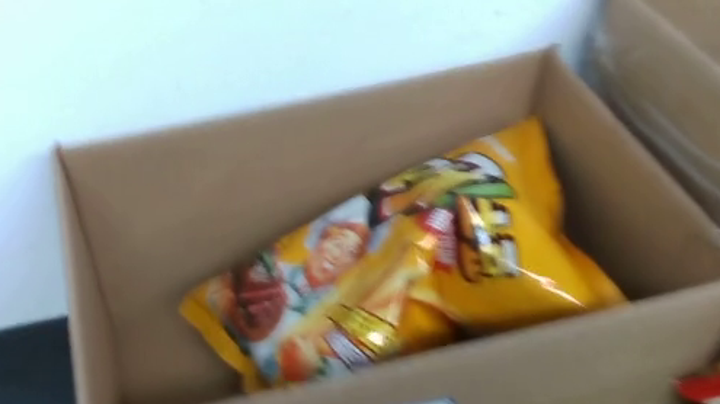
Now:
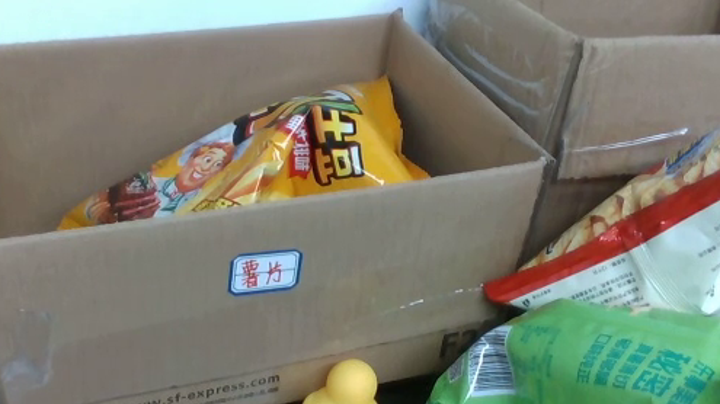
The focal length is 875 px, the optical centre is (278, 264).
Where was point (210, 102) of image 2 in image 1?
[338, 165]
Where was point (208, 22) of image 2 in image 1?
[335, 80]
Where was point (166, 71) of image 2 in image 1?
[290, 141]
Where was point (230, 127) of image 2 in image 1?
[362, 202]
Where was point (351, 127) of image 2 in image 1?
[504, 216]
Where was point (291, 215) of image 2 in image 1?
[443, 369]
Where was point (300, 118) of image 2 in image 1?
[445, 213]
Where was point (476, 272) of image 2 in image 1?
[660, 389]
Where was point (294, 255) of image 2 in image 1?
[446, 402]
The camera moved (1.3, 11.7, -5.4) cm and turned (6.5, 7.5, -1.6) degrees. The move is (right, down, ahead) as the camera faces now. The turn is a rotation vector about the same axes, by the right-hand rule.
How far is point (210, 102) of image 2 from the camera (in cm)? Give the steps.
Same point in image 1: (338, 165)
Lens distortion: small
Corrected for the turn = (338, 165) rotated by (-6.5, -7.5, 1.6) degrees = (225, 265)
Disparity in y = 265 - 102 = 163 px
Pixels from centre = 265 - 264 = 1 px
Depth = (focal length * move down - pixels from centre * move ahead) / disparity = (875 * 11.7 - 1 * (-5.4)) / 163 = (10237.5 - (-5.4)) / 163 = 10242.9 / 163 = 62.8 cm
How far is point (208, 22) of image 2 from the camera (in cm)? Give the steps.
Same point in image 1: (335, 80)
Lens distortion: small
Corrected for the turn = (335, 80) rotated by (-6.5, -7.5, 1.6) degrees = (224, 182)
Disparity in y = 182 - 22 = 160 px
Pixels from centre = 182 - 264 = -82 px
Depth = (focal length * move down - pixels from centre * move ahead) / disparity = (875 * 11.7 - (-82) * (-5.4)) / 160 = (10237.5 - 442.8) / 160 = 9794.7 / 160 = 61.2 cm
